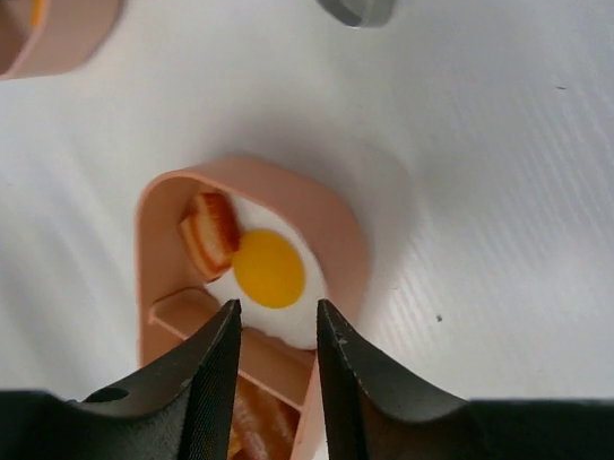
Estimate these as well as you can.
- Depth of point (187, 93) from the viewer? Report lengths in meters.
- It's 0.21 meters away.
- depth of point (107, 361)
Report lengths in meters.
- It's about 0.34 meters away.
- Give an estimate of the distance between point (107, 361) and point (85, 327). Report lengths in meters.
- I'd say 0.03 meters.
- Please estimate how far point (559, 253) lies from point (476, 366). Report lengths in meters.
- Roughly 0.06 meters.
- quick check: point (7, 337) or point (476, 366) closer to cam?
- The closer one is point (476, 366).
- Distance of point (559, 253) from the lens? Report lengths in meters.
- Estimated at 0.16 meters.
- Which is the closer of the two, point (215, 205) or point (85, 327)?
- Point (215, 205) is closer to the camera.
